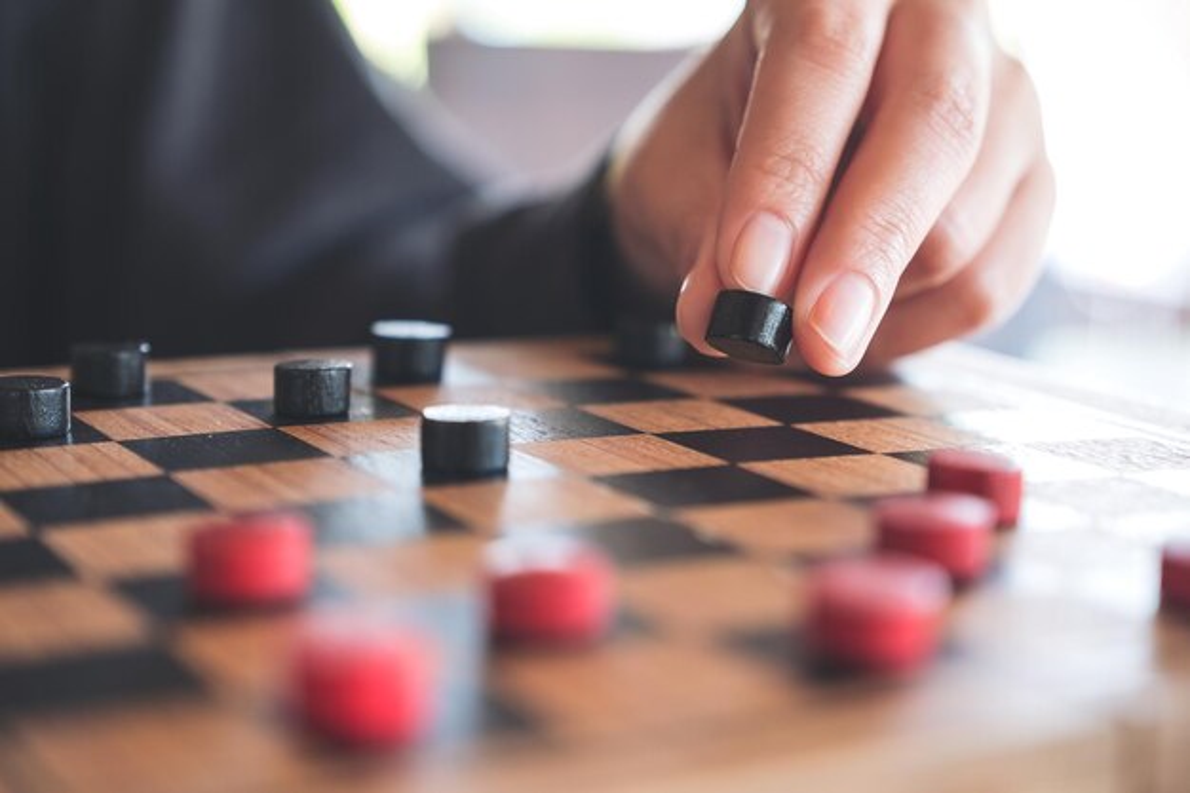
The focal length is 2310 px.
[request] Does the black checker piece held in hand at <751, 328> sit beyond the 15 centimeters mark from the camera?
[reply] Yes
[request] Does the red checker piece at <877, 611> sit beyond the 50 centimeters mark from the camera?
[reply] No
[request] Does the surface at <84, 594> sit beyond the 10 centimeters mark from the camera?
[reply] Yes
